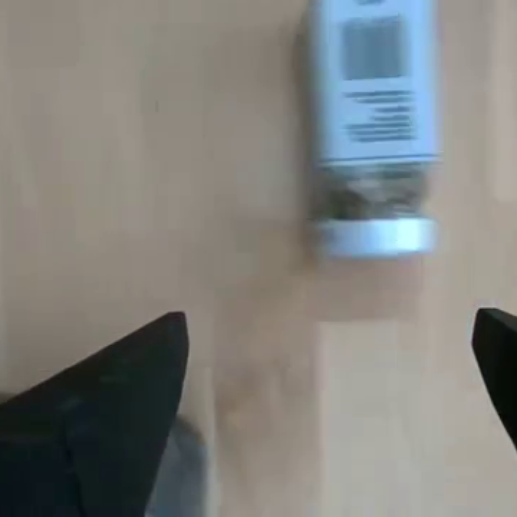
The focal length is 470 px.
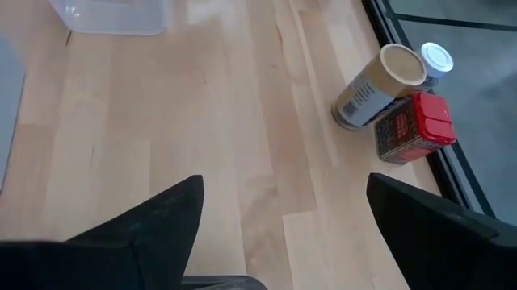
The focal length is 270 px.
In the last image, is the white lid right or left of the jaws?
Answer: right
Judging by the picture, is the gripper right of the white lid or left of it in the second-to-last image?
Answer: left
